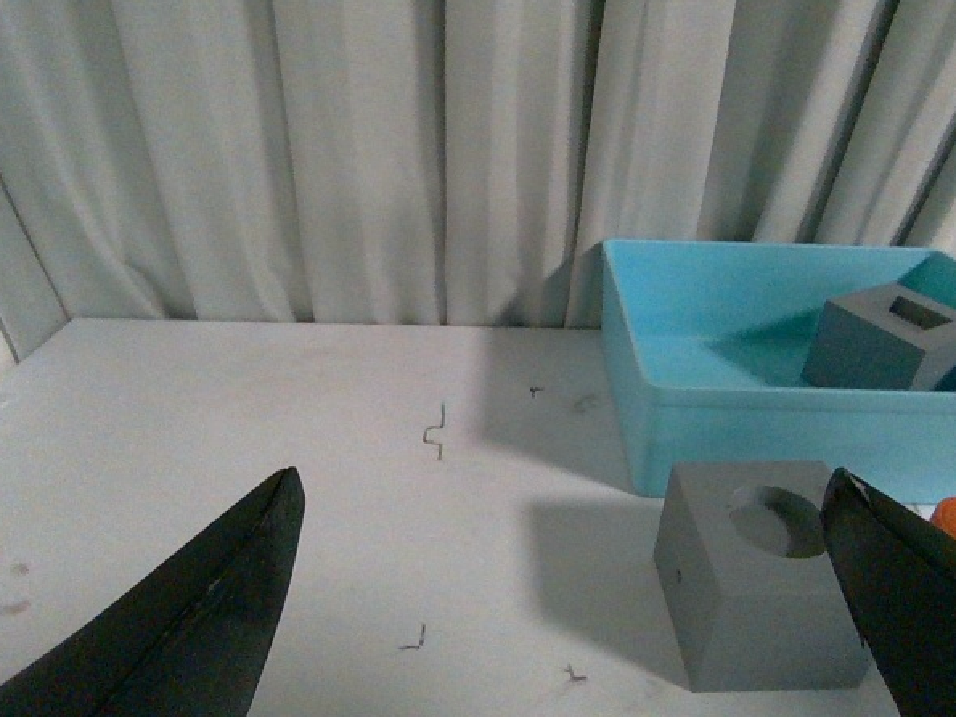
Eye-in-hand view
Question: what is distance of the round-recess cube at (760, 569) to the camera
Report lengths in cm. Tell me briefly.
Answer: 30.4 centimeters, roughly.

Question: If the gripper were to line up with the round-recess cube at (760, 569), would it shift left or right? Tell me briefly.
Answer: Right!

Question: For the round-recess cube at (760, 569), give the up-or-down offset from the gripper's boresight in the wrist image. Report lengths in cm. Tell me briefly.
Answer: Go 17.8 centimeters down.

